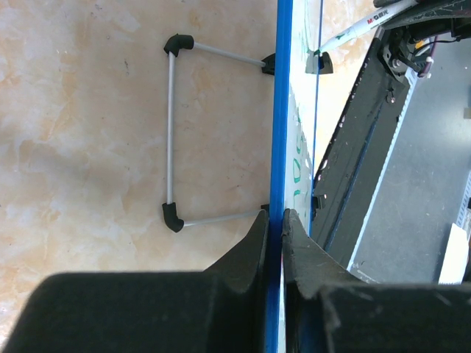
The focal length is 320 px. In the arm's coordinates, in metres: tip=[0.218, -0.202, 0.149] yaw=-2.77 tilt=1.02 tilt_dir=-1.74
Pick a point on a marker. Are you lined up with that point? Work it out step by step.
Marker: at (374, 18)
Spot straight below the gripper: (164, 193)
Offset right in the image ≈ 0.107 m
Offset up in the image ≈ 0.130 m
Image right, in the arm's axes = (cos(yaw), sin(yaw)) = (cos(-2.77), sin(-2.77)) = (-0.932, -0.363)
Image up, in the arm's axes = (-sin(yaw), cos(yaw)) = (0.363, -0.932)
Move = offset right × image right + offset up × image up = 0.107 × (-0.932, -0.363) + 0.130 × (0.363, -0.932) = (-0.053, -0.160) m
Goal = tip + move = (0.218, -0.202) + (-0.053, -0.160) = (0.165, -0.362) m
Length of the move = √((-0.053)² + (-0.160)²) = 0.169 m
Lined up (within 0.02 m)? 0.169 ≥ 0.02, so no
